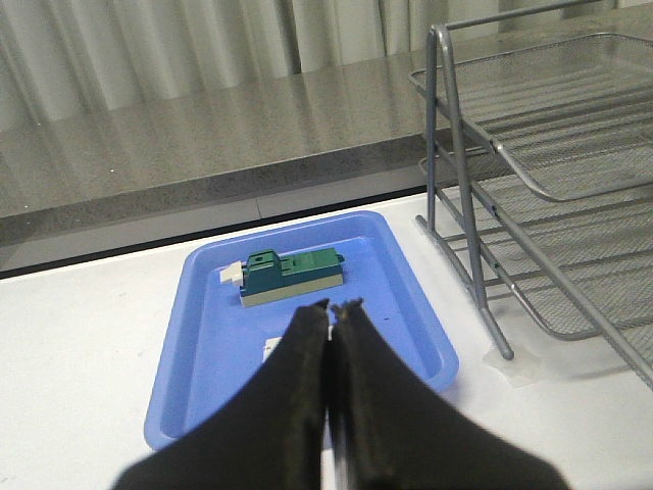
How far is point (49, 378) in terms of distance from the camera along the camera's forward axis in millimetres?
527

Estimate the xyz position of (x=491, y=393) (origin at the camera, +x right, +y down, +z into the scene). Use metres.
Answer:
(0.134, 0.140, 0.411)

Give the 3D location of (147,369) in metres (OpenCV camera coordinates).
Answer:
(-0.183, 0.149, 0.512)

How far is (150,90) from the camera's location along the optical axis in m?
1.21

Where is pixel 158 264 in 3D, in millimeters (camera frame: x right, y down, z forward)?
(-235, 59, 698)

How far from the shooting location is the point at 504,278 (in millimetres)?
421

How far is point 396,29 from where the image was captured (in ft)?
3.89

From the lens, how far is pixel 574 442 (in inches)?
14.15

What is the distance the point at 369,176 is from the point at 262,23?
1.991 ft

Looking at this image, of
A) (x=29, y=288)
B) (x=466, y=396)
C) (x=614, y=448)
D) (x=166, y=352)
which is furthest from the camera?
(x=29, y=288)

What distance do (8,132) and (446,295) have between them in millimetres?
1156

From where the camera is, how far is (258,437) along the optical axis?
6.6 centimetres

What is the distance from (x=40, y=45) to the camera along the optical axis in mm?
1134

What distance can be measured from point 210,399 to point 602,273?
1.300 feet

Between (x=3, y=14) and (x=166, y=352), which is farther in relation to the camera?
(x=3, y=14)

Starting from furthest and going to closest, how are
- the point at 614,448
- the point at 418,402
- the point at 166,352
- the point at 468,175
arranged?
the point at 166,352, the point at 468,175, the point at 614,448, the point at 418,402

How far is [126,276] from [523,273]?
0.51 meters

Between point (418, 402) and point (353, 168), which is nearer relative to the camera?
point (418, 402)

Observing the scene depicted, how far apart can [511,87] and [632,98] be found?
13.2 centimetres

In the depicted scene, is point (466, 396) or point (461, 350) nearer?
point (466, 396)

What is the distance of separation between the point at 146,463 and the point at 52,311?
671mm

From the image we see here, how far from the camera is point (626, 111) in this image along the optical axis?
0.47 m

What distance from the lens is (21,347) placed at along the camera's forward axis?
584 millimetres
